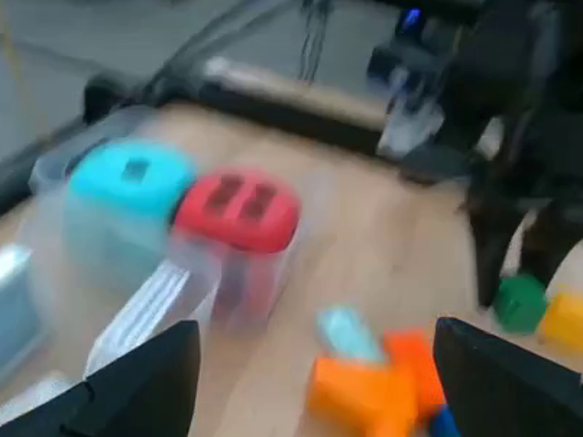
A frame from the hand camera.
(1) If the green brick at (520, 304) is handed over to where the red die at (240, 206) sits, which way does it travel in the image, right or left?
a. left
b. right
Solution: a. left
(2) Assuming x increases rightward, does the green brick at (520, 304) have a larger x-coordinate than the image's centre pixel?
a. yes
b. no
Solution: a. yes
